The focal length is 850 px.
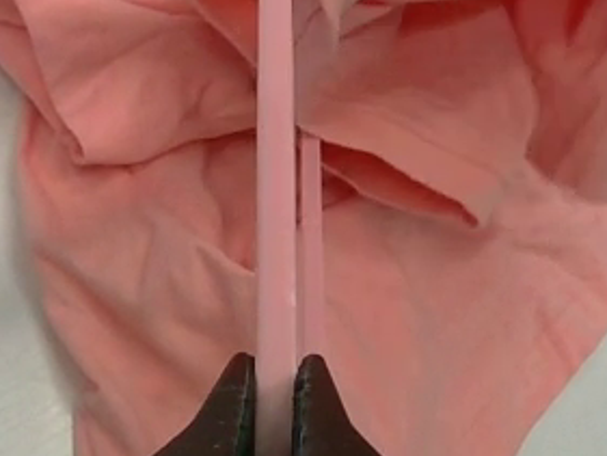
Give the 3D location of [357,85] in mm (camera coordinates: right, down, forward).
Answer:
(20, -53, 322)

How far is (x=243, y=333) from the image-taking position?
0.916ft

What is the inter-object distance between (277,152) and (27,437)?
0.171 m

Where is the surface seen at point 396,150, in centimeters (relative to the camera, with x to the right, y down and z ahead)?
(3.5, -2.9, 31.9)

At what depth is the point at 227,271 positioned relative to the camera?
288 mm

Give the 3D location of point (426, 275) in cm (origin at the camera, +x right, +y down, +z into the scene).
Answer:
(5.3, 2.1, 36.1)

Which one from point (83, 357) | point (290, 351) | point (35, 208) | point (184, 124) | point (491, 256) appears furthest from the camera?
point (491, 256)

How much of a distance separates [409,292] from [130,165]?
12.4cm

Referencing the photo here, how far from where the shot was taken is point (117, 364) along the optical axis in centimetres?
28.2

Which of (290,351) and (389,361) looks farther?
(389,361)

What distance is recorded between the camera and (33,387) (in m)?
0.284

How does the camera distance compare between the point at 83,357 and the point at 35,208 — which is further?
the point at 35,208

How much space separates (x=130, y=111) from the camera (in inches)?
12.59

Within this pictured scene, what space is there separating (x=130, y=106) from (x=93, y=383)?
10.5cm

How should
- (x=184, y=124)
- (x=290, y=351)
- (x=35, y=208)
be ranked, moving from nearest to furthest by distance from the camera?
(x=290, y=351)
(x=35, y=208)
(x=184, y=124)

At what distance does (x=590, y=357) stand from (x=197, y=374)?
212mm

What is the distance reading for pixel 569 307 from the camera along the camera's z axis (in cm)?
40.7

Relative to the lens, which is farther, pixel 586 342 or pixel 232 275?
pixel 586 342

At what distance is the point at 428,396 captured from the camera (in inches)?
13.25

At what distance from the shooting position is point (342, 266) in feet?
1.113

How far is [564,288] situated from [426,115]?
0.140 metres

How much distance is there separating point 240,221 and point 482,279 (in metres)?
0.129

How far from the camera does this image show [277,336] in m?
0.131
